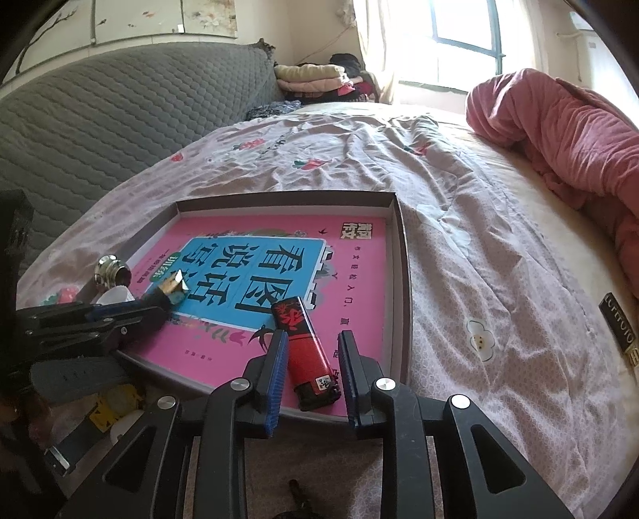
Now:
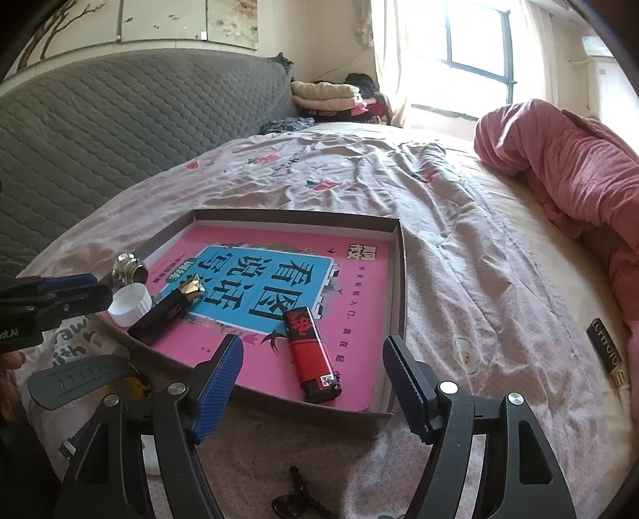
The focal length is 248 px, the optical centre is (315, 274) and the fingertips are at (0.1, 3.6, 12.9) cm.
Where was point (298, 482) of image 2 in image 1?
[299, 497]
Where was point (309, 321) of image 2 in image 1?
[300, 313]
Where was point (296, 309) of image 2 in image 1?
[286, 300]
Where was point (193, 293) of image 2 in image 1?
[175, 291]
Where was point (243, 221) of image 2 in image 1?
[228, 208]
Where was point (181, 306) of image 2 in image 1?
[162, 306]
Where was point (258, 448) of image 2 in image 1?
[253, 460]
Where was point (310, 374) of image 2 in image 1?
[304, 376]
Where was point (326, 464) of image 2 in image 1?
[329, 476]
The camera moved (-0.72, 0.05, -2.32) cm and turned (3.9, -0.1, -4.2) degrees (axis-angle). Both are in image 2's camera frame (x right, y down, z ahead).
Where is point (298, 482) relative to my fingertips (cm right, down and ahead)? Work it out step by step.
Match in image 1: (299, 497)
Lens distortion: too large to triangulate
Depth ≈ 10.1 cm
Right of the camera ≈ -0.9 cm
Down from the camera ≈ 11.6 cm
From the fingertips = (right, down, depth) − fingertips = (-0.9, 11.6, 10.1) − (0.1, 3.6, 12.9) = (-1.0, 8.0, -2.8) cm
Is that point where the fingertips would close? no
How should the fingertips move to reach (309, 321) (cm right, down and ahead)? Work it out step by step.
Match in image 1: (300, 313)
Lens distortion: small
With the camera's turn undone = (300, 313) rotated by (-3.9, 0.1, 4.2) degrees = (297, 329)
Parallax in x = 297 − 309 = -12 px
Pixels from centre = 297 − 315 = -18 px
Depth = (focal length × move right − pixels from centre × move ahead) ÷ parallax = (248 × (-0.72) − (-18) × (-2.32)) ÷ (-12) = (-178.56 − 41.76) ÷ (-12) = -220.32 ÷ (-12) = 18.4 cm
Right of the camera = (x − centre x) × depth ÷ focal length = (309 − 315) × 18.4 ÷ 248 = -0.4 cm
Down from the camera = (y − centre y) × depth ÷ focal length = (321 − 274) × 18.4 ÷ 248 = 3.5 cm
From the fingertips = (right, down, depth) − fingertips = (-0.4, 3.5, 18.4) − (0.1, 3.6, 12.9) = (-0.5, -0.1, 5.5) cm
Is that point where the fingertips would close? no
